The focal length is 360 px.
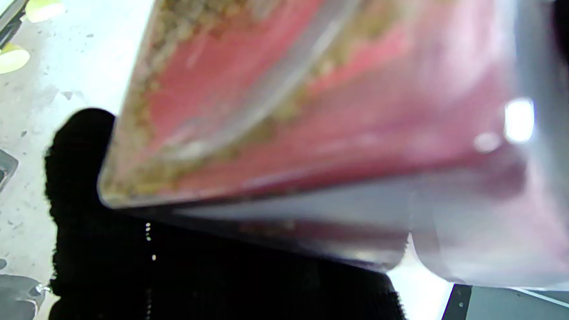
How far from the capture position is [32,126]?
46.5cm

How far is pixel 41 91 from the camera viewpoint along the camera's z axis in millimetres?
471

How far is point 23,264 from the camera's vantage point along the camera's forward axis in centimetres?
46.0

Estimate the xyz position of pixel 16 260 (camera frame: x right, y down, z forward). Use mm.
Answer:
(-339, 128, 457)

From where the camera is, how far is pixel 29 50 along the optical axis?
468mm

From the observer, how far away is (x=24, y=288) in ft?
1.52

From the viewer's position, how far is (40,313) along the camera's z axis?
47.2 centimetres

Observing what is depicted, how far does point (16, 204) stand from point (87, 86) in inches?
6.95

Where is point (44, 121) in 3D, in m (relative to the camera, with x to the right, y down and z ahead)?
(-0.313, -0.050, 0.471)

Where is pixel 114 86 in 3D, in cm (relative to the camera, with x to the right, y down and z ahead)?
(-24.2, -10.5, 51.4)

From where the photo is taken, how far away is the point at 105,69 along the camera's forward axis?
51.1cm

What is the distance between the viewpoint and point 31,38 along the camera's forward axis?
47.1cm

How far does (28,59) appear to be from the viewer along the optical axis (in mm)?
467
